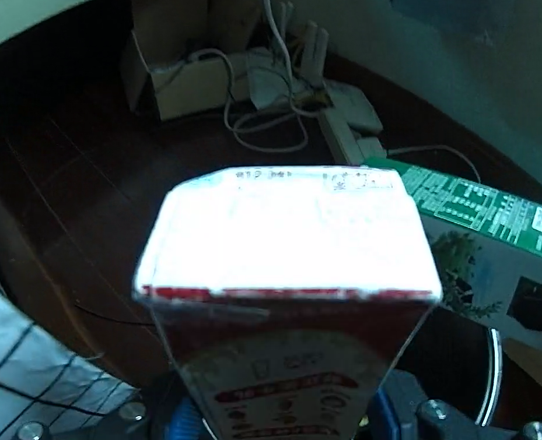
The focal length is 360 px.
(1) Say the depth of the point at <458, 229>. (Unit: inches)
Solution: 5.0 in
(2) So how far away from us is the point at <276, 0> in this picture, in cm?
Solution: 77.6 cm
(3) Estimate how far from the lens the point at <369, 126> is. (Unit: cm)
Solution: 68.3 cm
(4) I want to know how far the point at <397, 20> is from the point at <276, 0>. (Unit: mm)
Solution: 320 mm
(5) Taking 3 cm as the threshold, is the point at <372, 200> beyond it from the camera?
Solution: yes
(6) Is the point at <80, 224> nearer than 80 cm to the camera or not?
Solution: yes
